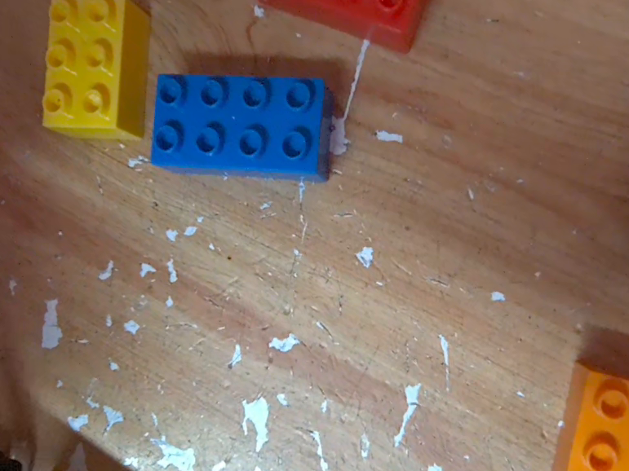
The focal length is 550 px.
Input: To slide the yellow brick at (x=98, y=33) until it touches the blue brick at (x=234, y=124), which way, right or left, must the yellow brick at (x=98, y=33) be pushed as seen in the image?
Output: Right
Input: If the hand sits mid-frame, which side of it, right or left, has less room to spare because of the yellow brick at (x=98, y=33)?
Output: Left
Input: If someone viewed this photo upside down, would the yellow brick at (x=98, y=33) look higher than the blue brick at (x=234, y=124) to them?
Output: No
